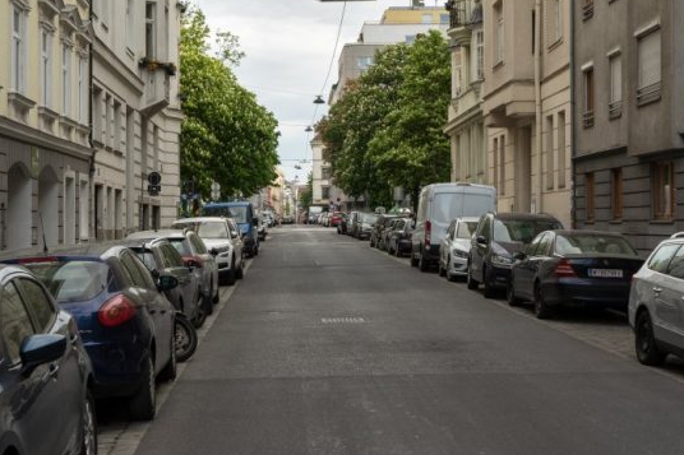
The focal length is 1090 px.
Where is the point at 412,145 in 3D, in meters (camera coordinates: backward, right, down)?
(-58.03, 3.78, -4.36)

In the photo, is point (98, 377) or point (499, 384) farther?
point (499, 384)

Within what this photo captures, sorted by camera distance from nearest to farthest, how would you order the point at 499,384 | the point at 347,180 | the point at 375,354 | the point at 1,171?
the point at 499,384 < the point at 375,354 < the point at 1,171 < the point at 347,180

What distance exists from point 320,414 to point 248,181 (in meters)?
54.7

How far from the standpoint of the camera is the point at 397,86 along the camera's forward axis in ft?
228

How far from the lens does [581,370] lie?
11786 millimetres

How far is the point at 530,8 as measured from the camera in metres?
34.3

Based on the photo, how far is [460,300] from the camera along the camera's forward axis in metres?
21.3

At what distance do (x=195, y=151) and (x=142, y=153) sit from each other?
16.6 metres

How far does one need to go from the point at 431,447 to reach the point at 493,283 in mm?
14311

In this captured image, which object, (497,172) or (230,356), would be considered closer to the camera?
(230,356)

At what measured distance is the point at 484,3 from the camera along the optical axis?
39090mm

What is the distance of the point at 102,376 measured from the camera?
27.5ft

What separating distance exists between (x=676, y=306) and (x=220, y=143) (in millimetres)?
49574

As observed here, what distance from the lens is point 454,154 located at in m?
51.9

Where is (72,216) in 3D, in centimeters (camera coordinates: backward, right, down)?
(-2818, -701, -30)

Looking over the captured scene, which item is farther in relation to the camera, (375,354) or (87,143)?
(87,143)

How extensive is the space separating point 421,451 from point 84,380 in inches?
91.5

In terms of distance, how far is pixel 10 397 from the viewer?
512 cm

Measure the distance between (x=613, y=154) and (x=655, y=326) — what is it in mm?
15321

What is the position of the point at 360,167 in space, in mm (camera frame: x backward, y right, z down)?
(-72514, 1235, -4002)

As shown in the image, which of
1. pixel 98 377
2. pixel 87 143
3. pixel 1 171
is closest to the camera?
pixel 98 377

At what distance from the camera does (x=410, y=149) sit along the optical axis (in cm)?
5756
